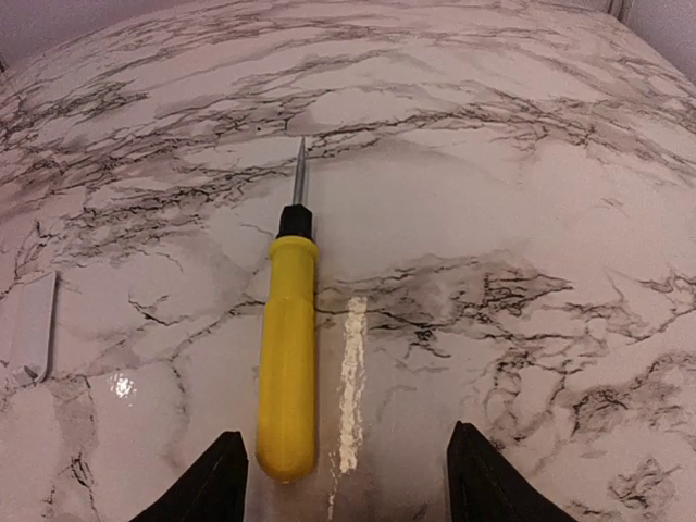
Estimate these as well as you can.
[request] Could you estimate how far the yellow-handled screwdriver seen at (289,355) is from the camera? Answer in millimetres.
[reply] 108
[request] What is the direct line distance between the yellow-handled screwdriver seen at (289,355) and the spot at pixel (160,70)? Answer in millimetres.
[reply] 306
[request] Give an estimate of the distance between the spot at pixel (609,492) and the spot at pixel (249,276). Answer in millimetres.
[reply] 157
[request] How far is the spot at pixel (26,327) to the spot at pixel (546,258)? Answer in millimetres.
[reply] 241
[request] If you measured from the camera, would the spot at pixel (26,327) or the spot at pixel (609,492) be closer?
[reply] spot at pixel (609,492)
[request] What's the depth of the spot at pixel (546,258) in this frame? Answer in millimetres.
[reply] 142
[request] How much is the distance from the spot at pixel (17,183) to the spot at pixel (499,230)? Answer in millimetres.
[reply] 325
